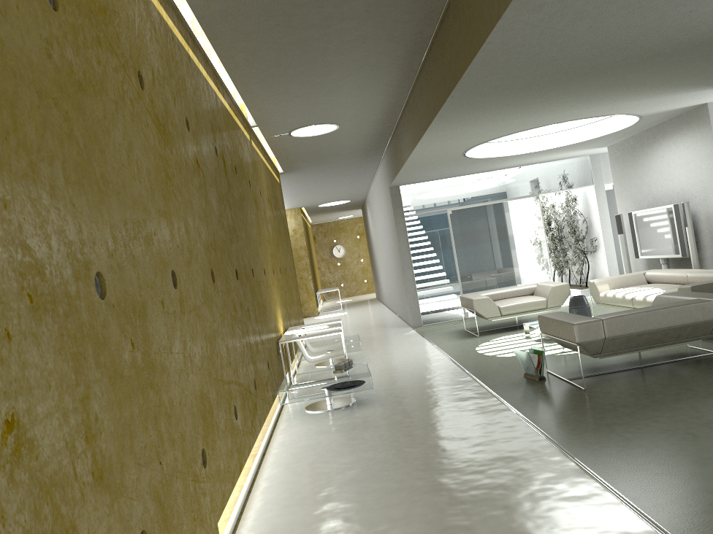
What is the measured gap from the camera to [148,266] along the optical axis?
2814mm

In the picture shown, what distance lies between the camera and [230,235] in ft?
17.1

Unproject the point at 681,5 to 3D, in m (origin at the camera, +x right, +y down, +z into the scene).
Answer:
(2.13, -1.72, 4.22)

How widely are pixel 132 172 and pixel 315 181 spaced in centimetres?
1150

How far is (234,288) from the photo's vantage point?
500 centimetres

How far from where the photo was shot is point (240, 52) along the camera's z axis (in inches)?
216

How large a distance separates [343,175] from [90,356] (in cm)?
1222

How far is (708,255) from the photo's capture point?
29.4 feet

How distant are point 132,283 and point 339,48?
387 cm

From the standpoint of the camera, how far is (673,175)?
9545mm

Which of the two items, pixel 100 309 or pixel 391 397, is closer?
pixel 100 309

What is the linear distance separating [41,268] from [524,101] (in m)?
5.54

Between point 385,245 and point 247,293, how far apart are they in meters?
10.1

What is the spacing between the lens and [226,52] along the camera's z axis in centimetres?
543

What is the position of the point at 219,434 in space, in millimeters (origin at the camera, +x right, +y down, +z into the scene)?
(-768, 940, 3645)

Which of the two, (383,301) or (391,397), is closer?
(391,397)

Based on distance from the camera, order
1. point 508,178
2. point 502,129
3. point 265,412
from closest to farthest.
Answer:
point 265,412 → point 502,129 → point 508,178

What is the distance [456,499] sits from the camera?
3.59m

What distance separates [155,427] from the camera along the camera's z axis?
255 cm

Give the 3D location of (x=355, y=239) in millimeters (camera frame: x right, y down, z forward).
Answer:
(-45, -1158, 27366)

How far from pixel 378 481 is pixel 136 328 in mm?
2165

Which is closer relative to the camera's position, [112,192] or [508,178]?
[112,192]

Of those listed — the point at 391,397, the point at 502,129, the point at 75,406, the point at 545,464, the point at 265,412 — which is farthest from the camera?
the point at 502,129
